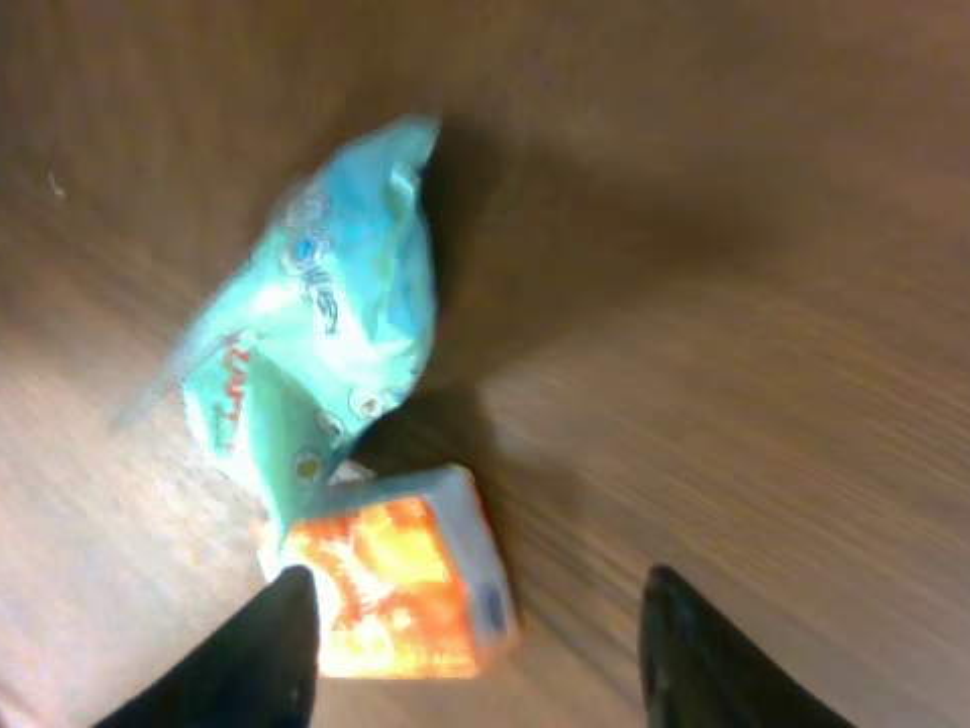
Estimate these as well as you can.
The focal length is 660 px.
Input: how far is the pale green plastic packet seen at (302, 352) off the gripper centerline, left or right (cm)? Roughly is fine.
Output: left by 5 cm
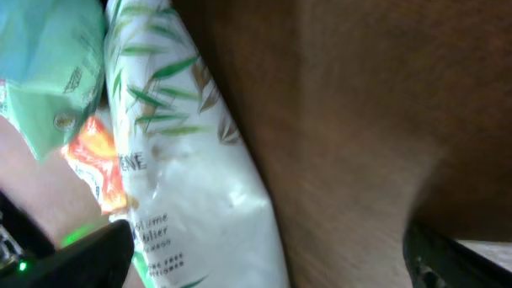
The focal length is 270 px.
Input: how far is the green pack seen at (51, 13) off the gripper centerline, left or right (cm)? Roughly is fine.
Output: left by 9 cm
